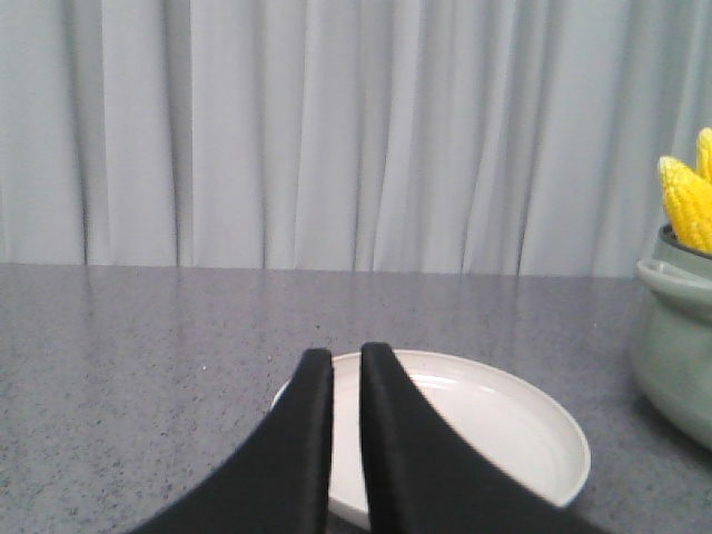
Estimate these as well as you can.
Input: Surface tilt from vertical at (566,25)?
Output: Approximately 0 degrees
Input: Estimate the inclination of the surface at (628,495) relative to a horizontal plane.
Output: Approximately 0 degrees
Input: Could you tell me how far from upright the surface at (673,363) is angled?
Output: Approximately 2 degrees
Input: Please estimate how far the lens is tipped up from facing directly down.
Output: Approximately 75 degrees
